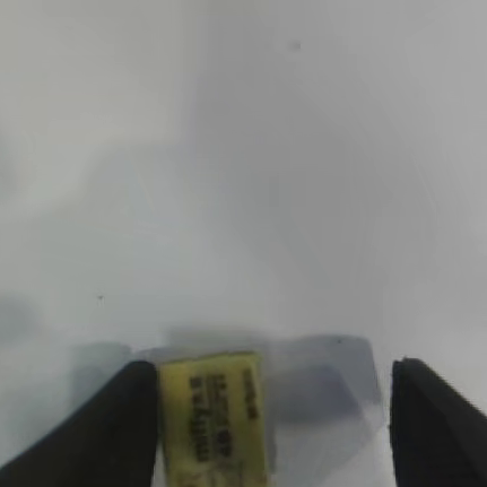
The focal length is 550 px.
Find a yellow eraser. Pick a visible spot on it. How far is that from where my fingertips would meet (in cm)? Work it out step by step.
Where the fingertips would meet: at (275, 399), depth: about 12.0 cm
Yellow eraser: at (215, 449), depth: about 11.7 cm
Ahead = object depth - fingertip depth = 11.7 - 12.0 = -0.3 cm
Right of the fingertips: about -1.3 cm
Down from the fingertips: about 0.9 cm
Total distance = sqrt(ahead^2 + right^2 + down^2) = sqrt((-0.3)^2 + (-1.3)^2 + 0.9^2) = 1.6 cm
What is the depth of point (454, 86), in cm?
13.7
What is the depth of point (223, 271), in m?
0.13
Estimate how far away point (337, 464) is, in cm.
13.0
